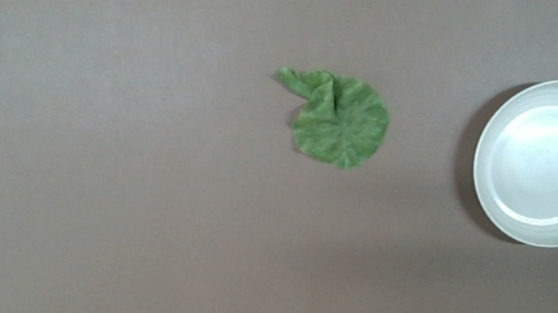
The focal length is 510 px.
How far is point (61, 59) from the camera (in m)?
0.595
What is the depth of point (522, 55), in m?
0.593
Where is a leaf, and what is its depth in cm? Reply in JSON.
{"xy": [341, 126], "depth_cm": 59.8}
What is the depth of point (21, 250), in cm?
62.9
